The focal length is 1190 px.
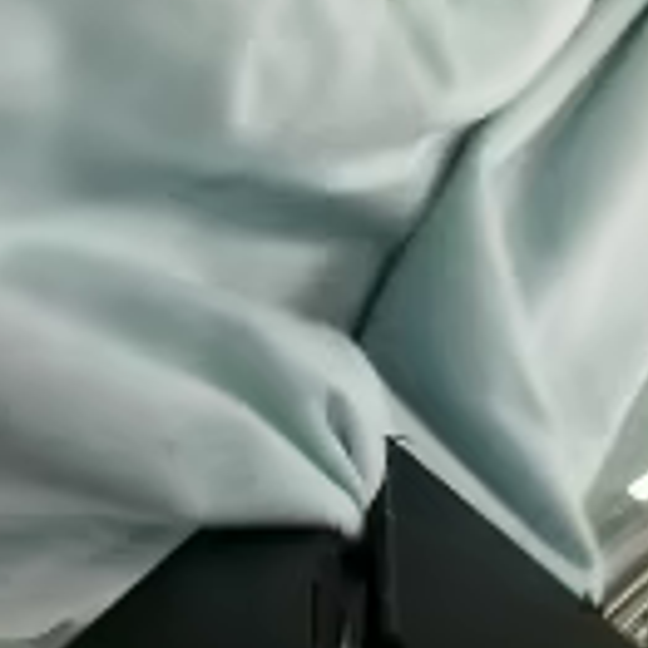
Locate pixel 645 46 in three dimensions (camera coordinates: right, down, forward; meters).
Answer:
(0.072, -0.062, 0.262)

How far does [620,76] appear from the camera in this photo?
26.2cm

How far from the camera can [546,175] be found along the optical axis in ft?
0.857

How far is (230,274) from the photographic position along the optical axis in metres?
0.206

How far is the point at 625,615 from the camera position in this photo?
568 mm

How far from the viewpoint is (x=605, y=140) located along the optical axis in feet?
0.858

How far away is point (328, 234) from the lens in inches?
8.75

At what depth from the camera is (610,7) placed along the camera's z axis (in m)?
0.256

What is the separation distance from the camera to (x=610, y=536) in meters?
0.503

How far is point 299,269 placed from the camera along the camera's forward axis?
222 millimetres
